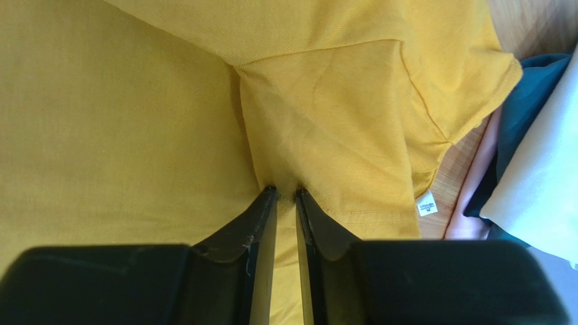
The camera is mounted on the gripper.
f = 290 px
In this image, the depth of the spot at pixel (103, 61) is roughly 3 in.
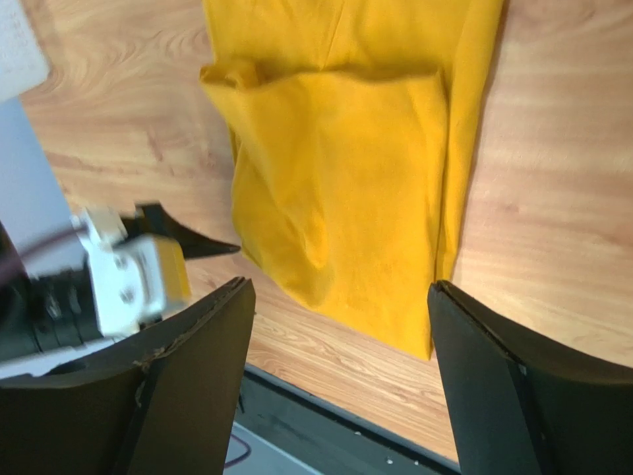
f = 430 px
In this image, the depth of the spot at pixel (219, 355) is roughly 4 in.
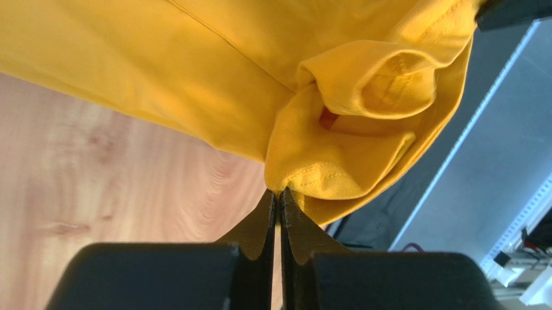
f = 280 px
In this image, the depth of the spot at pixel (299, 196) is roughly 6 in.
